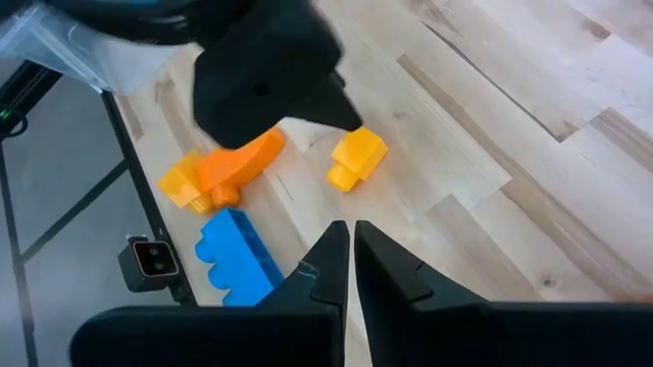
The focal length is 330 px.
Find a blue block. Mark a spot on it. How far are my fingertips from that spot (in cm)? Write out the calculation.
Where the fingertips would meet: at (357, 237), depth ≈ 10.9 cm
Blue block: at (246, 273), depth ≈ 30.7 cm
Forward = object depth − fingertip depth = 30.7 − 10.9 = 19.8 cm
Right of the fingertips ≈ -8.3 cm
Down from the fingertips ≈ 6.7 cm
Straight-line distance = √(forward² + right² + down²) = √(19.8² + (-8.3)² + 6.7²) = 22.5 cm
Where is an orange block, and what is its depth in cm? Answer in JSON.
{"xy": [228, 168], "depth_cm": 33.9}
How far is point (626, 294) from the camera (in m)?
0.223
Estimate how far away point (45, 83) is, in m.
0.588
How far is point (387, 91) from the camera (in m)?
0.324
